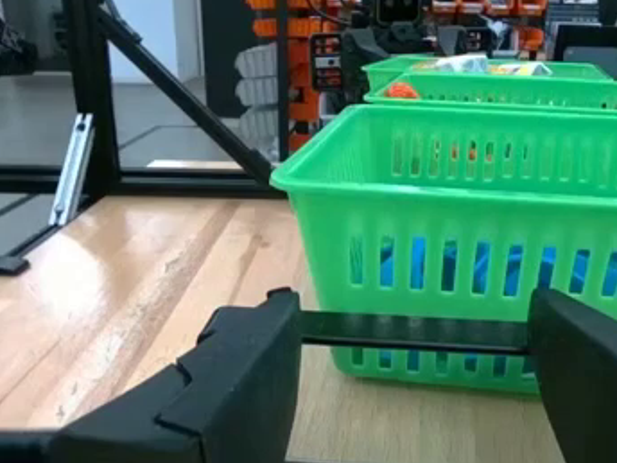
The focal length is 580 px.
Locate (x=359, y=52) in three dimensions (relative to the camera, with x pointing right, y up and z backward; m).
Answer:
(0.048, 0.166, -0.529)

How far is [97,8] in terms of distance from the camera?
2.301ft

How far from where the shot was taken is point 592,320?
0.282ft

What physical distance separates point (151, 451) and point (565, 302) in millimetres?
72

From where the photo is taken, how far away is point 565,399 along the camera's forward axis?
88mm

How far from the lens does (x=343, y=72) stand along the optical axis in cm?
55.6

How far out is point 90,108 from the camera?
0.737 metres

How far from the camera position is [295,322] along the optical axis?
3.84 inches

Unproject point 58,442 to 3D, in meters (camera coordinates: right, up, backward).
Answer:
(-0.015, -0.013, -0.038)

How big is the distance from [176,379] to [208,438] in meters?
0.013

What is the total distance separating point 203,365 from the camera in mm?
76

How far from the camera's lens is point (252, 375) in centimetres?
7.5

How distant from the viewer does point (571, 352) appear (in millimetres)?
86

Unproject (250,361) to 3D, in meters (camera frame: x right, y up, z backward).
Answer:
(-0.007, -0.017, -0.076)

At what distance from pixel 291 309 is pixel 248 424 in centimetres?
2.6
